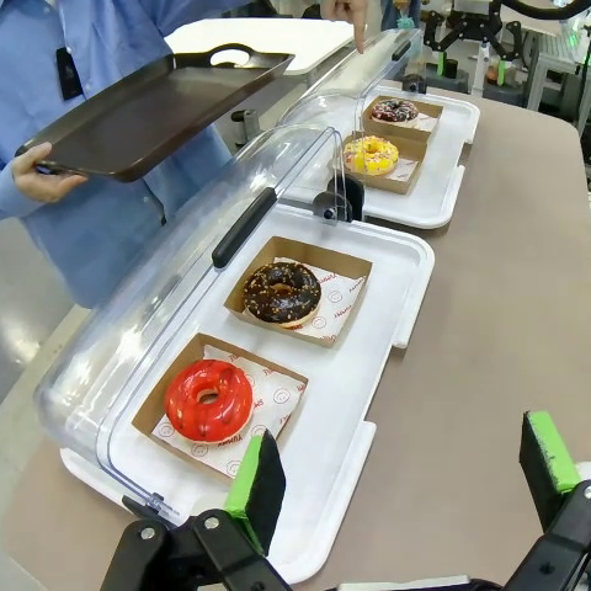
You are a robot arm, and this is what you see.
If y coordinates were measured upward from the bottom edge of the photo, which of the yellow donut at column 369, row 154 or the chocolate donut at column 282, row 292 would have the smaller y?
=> The chocolate donut
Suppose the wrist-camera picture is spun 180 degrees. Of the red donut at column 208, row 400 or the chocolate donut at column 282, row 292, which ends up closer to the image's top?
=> The red donut
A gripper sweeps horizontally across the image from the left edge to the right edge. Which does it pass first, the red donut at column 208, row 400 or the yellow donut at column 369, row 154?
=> The red donut
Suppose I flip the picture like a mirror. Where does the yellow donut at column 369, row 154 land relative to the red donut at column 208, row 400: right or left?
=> Left
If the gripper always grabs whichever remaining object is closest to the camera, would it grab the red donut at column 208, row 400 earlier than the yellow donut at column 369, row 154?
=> Yes
